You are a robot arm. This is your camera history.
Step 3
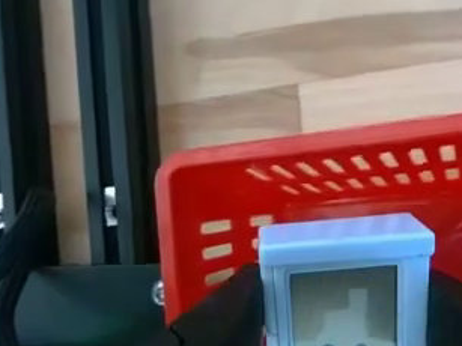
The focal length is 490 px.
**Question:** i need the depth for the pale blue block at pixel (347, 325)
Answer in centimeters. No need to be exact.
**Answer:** 10

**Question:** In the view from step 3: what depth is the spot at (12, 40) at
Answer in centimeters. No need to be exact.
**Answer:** 21

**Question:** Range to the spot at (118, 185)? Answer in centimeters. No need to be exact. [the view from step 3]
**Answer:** 18

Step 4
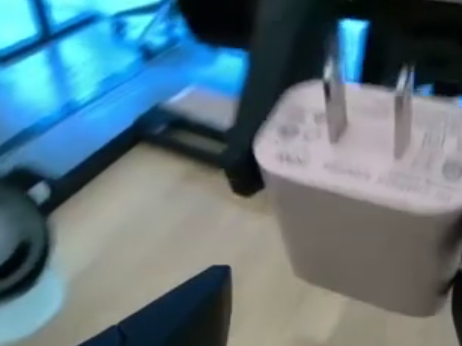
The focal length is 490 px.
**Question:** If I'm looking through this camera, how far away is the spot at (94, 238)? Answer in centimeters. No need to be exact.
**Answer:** 61

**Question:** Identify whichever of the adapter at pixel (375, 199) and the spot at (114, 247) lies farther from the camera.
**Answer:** spot at (114, 247)

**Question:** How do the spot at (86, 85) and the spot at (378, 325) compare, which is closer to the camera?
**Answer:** spot at (378, 325)

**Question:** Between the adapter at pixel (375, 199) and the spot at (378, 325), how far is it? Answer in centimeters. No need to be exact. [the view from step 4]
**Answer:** 46

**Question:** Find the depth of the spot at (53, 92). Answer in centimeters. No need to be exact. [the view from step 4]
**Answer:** 269

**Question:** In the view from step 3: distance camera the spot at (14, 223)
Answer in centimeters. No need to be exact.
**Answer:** 20

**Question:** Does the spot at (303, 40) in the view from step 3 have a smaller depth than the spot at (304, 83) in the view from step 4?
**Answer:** no

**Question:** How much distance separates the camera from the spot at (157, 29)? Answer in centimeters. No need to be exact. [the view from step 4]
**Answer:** 320

